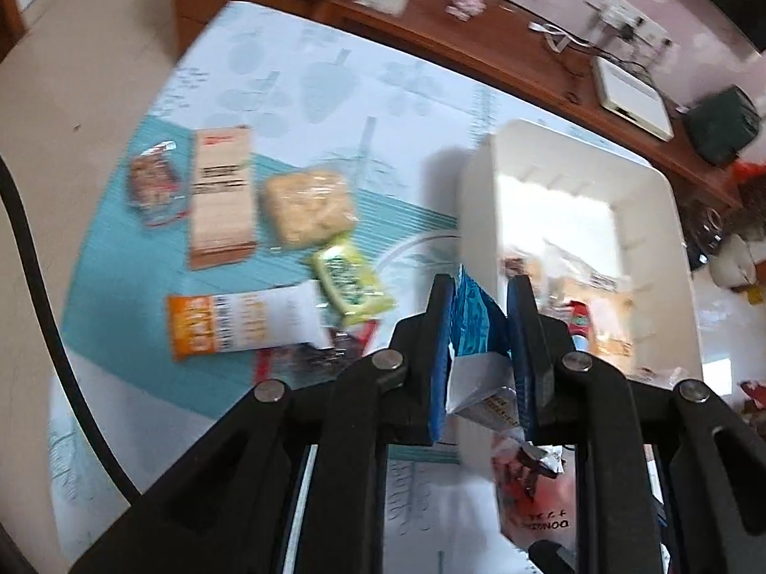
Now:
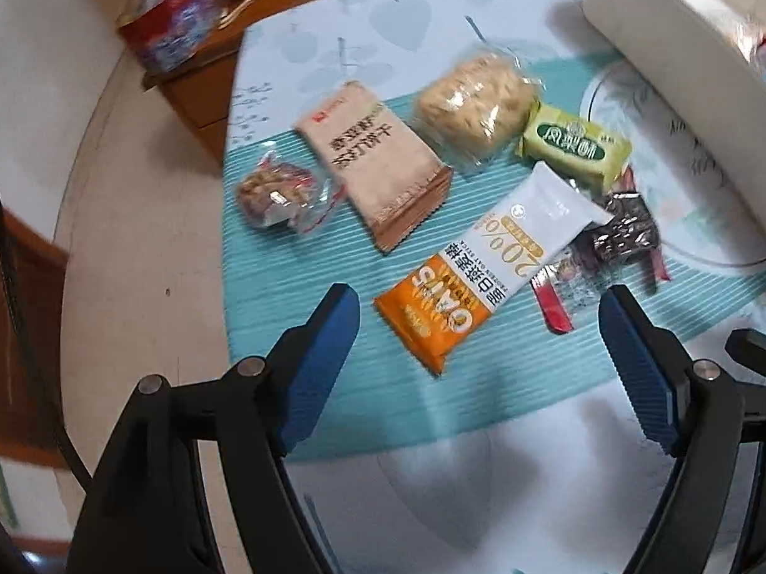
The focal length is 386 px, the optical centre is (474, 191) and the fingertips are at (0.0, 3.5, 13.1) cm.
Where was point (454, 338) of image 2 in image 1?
[191, 351]
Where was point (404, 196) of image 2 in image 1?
[217, 243]
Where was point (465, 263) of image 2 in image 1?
[221, 313]
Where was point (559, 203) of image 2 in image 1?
[297, 318]
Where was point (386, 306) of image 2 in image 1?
[169, 304]
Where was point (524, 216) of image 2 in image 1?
[271, 310]
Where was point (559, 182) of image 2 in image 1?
[313, 302]
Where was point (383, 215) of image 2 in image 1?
[199, 246]
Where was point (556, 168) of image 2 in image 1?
[323, 289]
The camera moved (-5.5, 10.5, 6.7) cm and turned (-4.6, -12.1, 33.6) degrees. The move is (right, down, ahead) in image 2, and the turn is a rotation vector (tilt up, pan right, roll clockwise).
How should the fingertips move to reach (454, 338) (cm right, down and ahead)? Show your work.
Same point in image 1: (191, 351)
Lens distortion: too large to triangulate
Depth by eye ≈ 17.6 cm
Right of the camera ≈ -0.9 cm
Down from the camera ≈ 7.1 cm
From the fingertips = (right, down, depth) - fingertips = (-0.9, 7.1, 17.6) - (0.0, 3.5, 13.1) = (-0.9, 3.6, 4.5) cm
Between the fingers? no
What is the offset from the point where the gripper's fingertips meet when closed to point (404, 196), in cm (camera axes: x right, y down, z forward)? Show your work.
Same point in image 1: (217, 243)
Lens distortion: too large to triangulate
Depth by eye ≈ 22.4 cm
Right of the camera = (x - centre x) × depth / focal length = (404 - 474) × 22.4 / 386 = -4.1 cm
Down from the camera = (y - centre y) × depth / focal length = (196 - 191) × 22.4 / 386 = 0.3 cm
From the fingertips = (right, down, depth) - fingertips = (-4.1, 0.3, 22.4) - (0.0, 3.5, 13.1) = (-4.1, -3.2, 9.3) cm
Between the fingers? no
